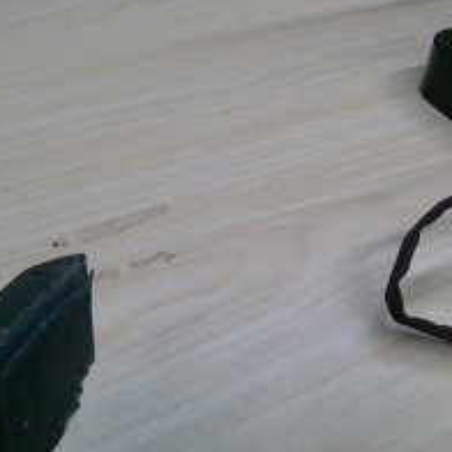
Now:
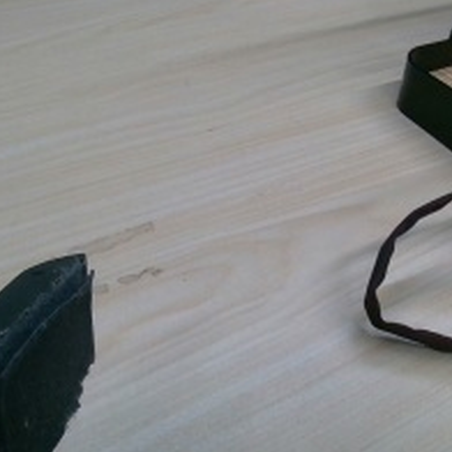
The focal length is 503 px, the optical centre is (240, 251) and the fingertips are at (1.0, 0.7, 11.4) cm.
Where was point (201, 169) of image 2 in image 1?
[216, 152]
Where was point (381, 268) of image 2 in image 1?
[405, 259]
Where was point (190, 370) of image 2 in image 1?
[202, 360]
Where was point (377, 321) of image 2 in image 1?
[398, 315]
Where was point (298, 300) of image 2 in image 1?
[316, 291]
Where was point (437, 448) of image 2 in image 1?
out of view
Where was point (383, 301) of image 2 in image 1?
[405, 294]
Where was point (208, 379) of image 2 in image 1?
[221, 370]
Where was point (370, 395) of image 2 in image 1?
[390, 391]
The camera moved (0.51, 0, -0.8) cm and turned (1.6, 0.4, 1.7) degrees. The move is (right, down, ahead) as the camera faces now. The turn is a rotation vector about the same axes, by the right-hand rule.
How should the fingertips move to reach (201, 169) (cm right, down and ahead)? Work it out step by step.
Match in image 1: (216, 152)
Lens distortion: small, but the shift is too small to rely on once the turn is undone
Depth by eye ≈ 25.8 cm
Right of the camera = (x - centre x) * depth / focal length = (201 - 240) * 25.8 / 503 = -2.0 cm
Down from the camera = (y - centre y) * depth / focal length = (169 - 251) * 25.8 / 503 = -4.2 cm
From the fingertips = (right, down, depth) - fingertips = (-2.0, -4.2, 25.8) - (1.0, 0.7, 11.4) = (-3.0, -4.9, 14.4) cm
Would closing now pinch that exact spot? no
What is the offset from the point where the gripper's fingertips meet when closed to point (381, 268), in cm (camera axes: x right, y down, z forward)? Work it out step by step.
Match in image 1: (405, 259)
Lens distortion: small
Without the rotation = (405, 259) rotated by (-1.6, -0.4, -1.7) degrees = (402, 268)
Parallax in x = 402 - 381 = 21 px
Pixels from centre = 402 - 240 = 162 px
Depth = (focal length * move right - pixels from centre * move ahead) / parallax = (503 * 0.51 - 162 * (-0.8)) / 21 = (256.53 - (-129.6)) / 21 = 386.13 / 21 = 18.4 cm
Right of the camera = (x - centre x) * depth / focal length = (381 - 240) * 18.4 / 503 = 5.2 cm
Down from the camera = (y - centre y) * depth / focal length = (268 - 251) * 18.4 / 503 = 0.6 cm
From the fingertips = (right, down, depth) - fingertips = (5.2, 0.6, 18.4) - (1.0, 0.7, 11.4) = (4.2, -0.1, 7.0) cm
Would closing now pinch that exact spot? no
